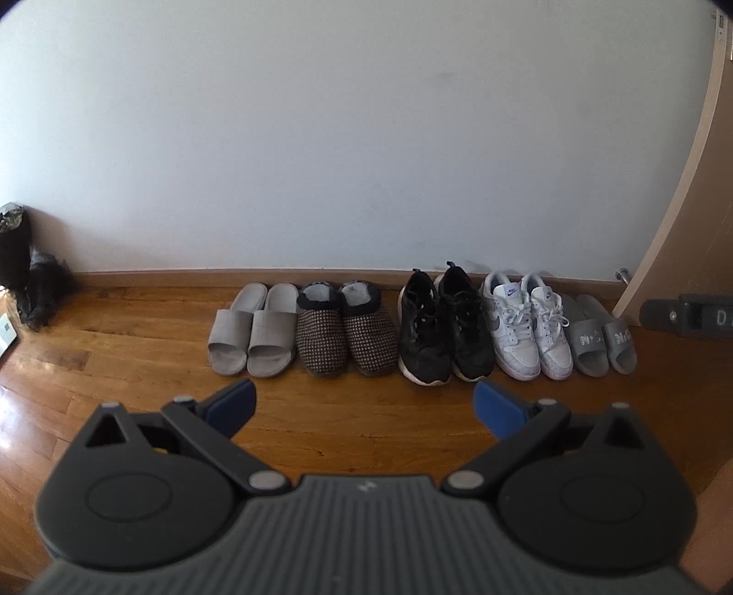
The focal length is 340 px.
The distance from the wooden floor seen at x=136, y=339 to the surface at x=595, y=313 is 116.4 centimeters.
The vector from the surface at x=505, y=118 to the pale wall seen at x=367, y=137 has a length of 26.1 centimeters.
The actual distance between the surface at x=609, y=419 and the surface at x=124, y=343 is close to 92.2 centimeters.
The real-world distance between the surface at x=403, y=128 and the surface at x=525, y=219 is approximately 33.8 centimeters.
